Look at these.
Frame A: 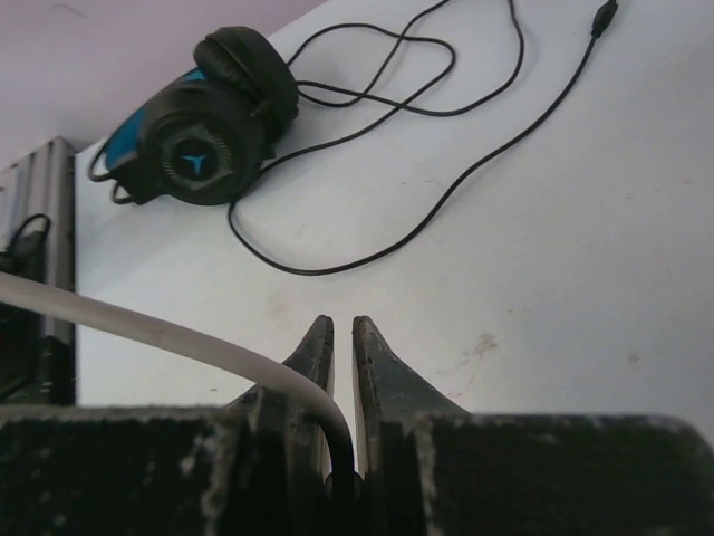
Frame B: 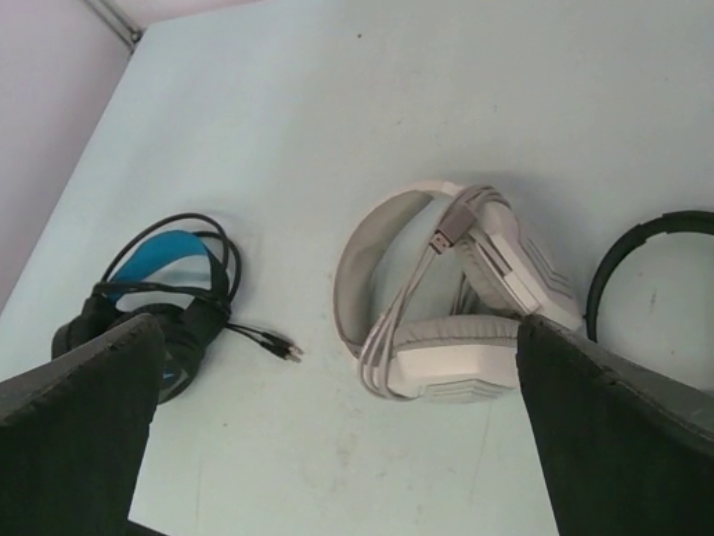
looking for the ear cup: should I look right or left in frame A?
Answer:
Left.
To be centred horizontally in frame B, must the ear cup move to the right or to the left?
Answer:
Left.
